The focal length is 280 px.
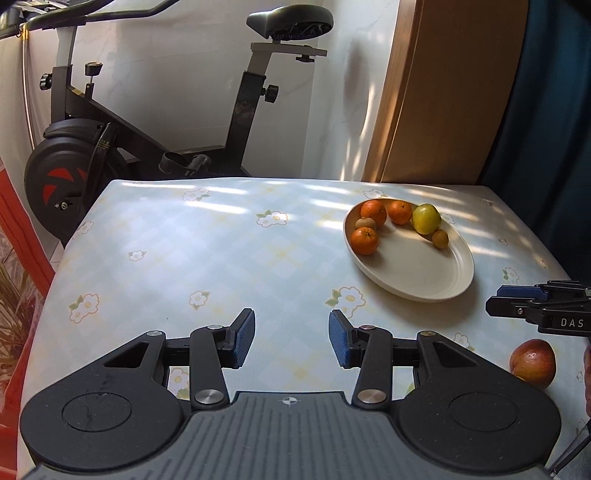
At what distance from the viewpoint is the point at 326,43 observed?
72.6 cm

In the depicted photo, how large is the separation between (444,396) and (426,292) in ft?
0.961

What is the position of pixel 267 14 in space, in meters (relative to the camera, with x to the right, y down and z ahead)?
(-0.050, -0.529, 0.451)

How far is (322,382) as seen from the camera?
9.18 inches

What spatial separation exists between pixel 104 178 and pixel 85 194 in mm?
87

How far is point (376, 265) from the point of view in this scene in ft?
1.118

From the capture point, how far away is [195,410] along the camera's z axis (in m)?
0.056

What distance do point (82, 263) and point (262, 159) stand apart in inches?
35.87

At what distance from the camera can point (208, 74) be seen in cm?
82.0

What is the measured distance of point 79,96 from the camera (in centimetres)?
51.7

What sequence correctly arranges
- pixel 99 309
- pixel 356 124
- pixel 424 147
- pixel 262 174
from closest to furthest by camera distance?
1. pixel 99 309
2. pixel 424 147
3. pixel 356 124
4. pixel 262 174

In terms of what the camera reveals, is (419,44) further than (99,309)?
Yes

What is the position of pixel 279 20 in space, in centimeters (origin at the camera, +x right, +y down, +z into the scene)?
(-2.4, -49.8, 44.8)

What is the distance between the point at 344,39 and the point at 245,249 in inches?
26.67

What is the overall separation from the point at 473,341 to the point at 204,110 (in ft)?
3.478

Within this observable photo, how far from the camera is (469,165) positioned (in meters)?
0.558

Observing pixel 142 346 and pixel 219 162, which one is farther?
pixel 219 162

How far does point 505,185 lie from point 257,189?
2.134 ft

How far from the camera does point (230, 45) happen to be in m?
0.761

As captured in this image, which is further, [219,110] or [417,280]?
[219,110]

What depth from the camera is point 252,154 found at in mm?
1079

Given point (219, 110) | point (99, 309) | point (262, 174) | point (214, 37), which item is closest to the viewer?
point (99, 309)

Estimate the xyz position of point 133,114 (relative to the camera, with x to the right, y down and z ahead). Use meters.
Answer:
(-0.601, -0.520, 0.844)
